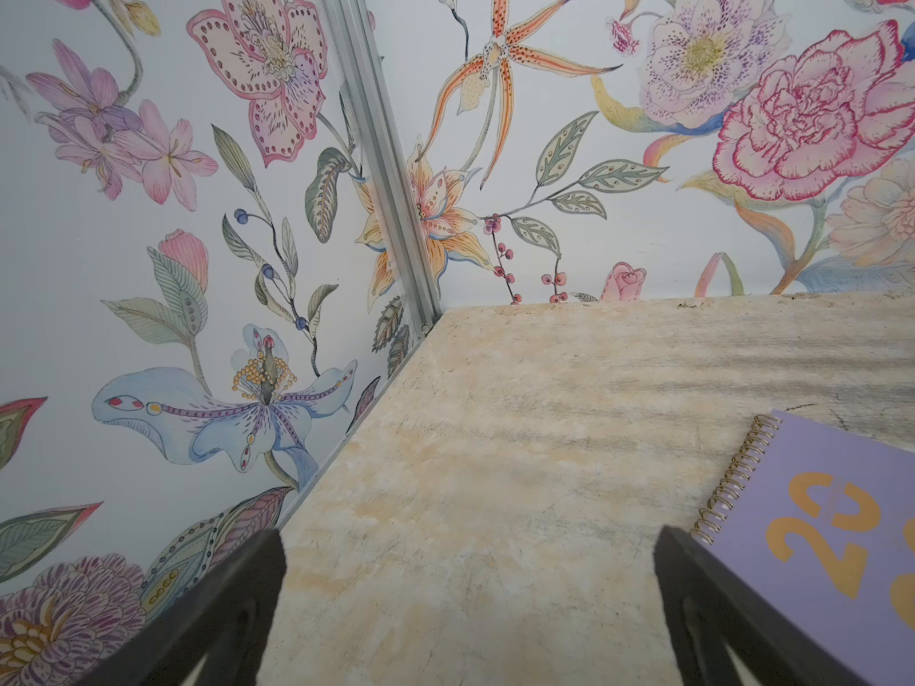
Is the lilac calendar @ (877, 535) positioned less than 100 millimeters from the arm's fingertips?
no
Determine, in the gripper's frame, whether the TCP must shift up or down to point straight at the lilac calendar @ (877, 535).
down
